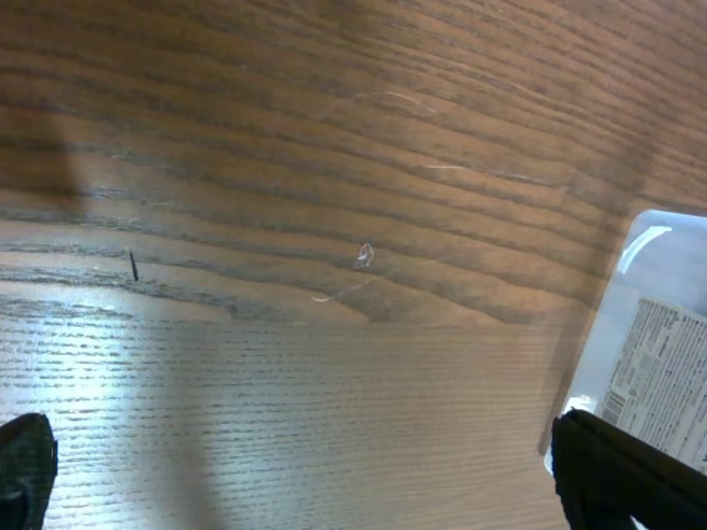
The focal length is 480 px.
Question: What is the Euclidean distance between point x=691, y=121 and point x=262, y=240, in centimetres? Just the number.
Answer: 24.5

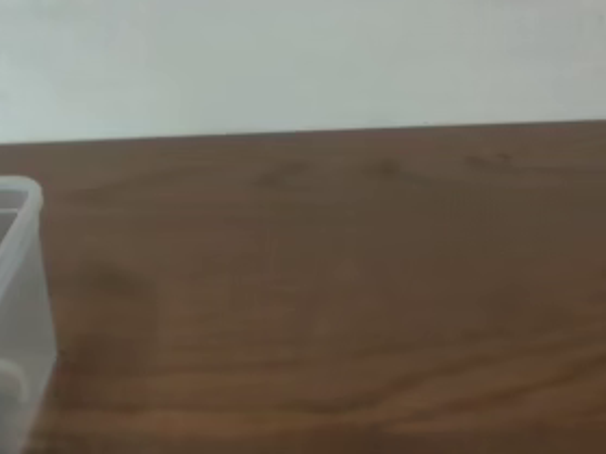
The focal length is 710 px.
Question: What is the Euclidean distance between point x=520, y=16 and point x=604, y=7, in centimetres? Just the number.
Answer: 7.0

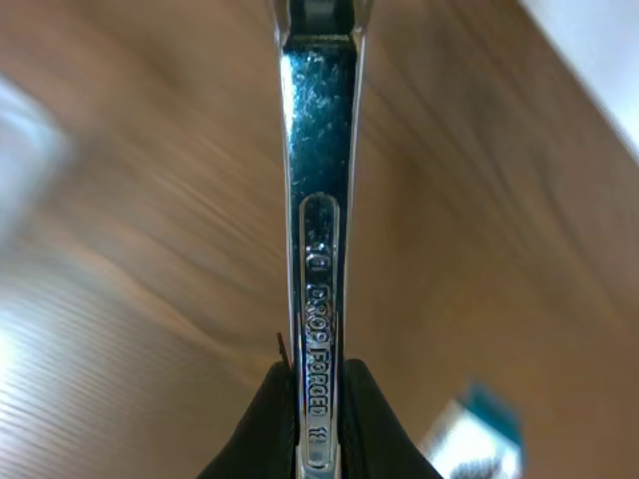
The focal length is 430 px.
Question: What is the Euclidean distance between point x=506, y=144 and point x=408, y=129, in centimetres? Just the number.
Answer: 8.9

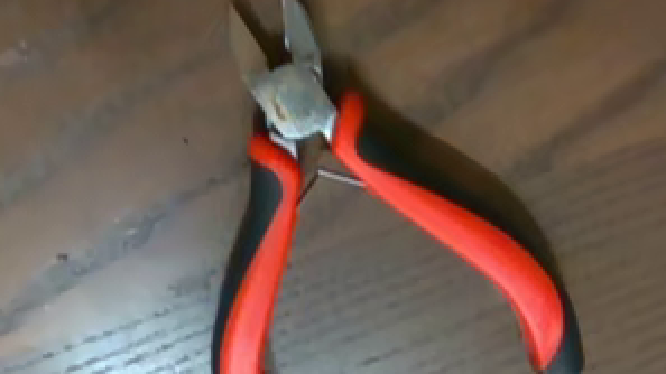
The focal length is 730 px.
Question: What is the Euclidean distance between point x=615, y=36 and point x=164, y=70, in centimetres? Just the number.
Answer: 9.2

